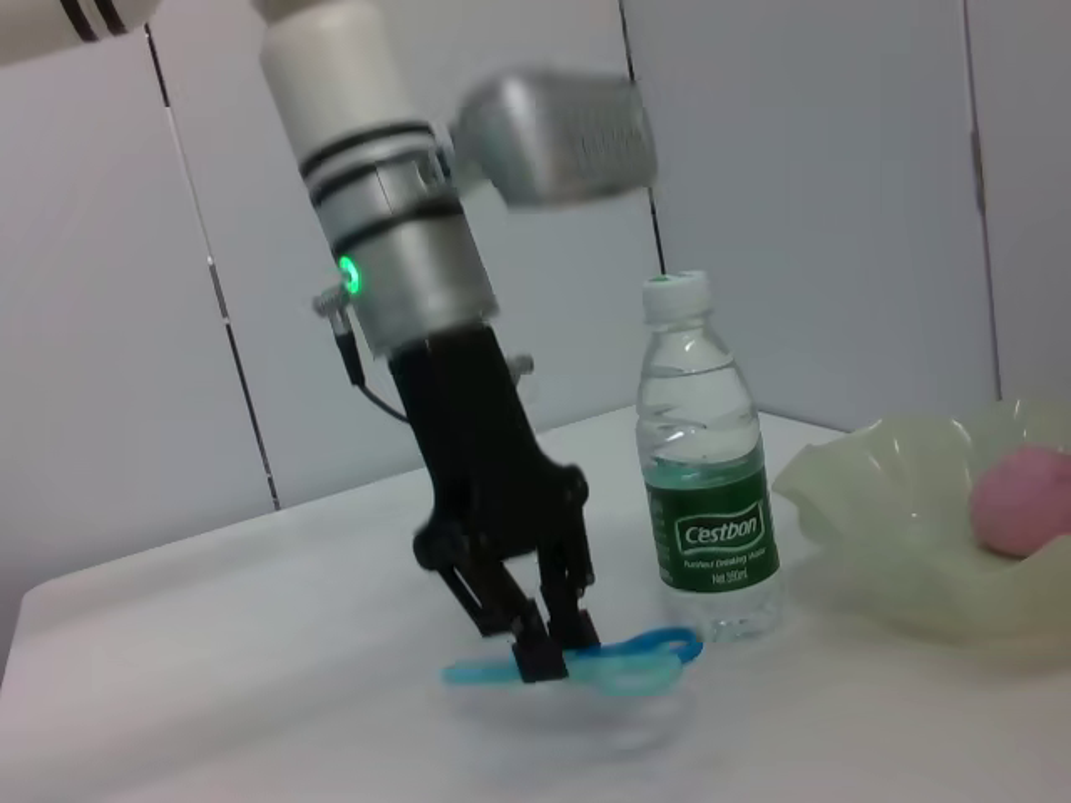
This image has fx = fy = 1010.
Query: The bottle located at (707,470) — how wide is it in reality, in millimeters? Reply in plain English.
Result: About 58 mm.
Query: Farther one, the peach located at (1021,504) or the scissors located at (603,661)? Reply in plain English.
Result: That's the peach.
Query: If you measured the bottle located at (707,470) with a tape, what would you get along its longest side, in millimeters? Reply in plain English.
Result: Estimated 176 mm.
